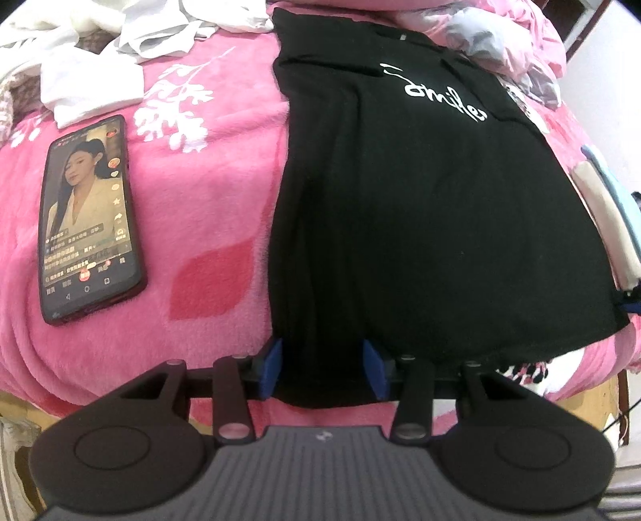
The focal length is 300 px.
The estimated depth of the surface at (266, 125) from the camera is 21.3 cm.
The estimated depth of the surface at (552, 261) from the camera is 23.6 cm.
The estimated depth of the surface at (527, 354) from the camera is 17.9 cm.
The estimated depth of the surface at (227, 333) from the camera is 14.7 cm.
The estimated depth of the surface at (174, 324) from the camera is 14.1 cm.
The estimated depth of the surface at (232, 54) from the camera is 26.2 cm.
